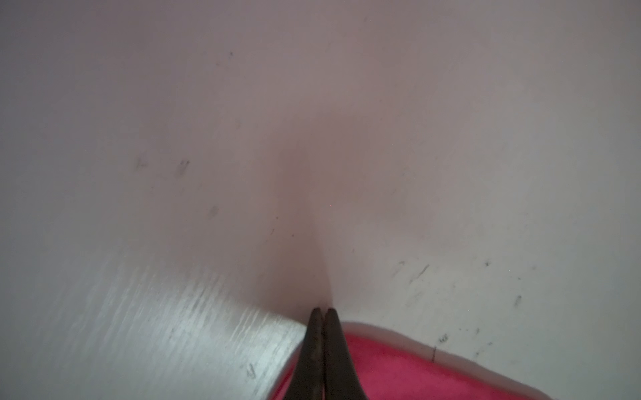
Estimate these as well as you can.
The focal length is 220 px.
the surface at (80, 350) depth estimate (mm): 86
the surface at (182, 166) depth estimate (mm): 82
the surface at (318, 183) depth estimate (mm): 90
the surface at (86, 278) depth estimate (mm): 82
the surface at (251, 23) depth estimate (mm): 78
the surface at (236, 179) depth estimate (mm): 85
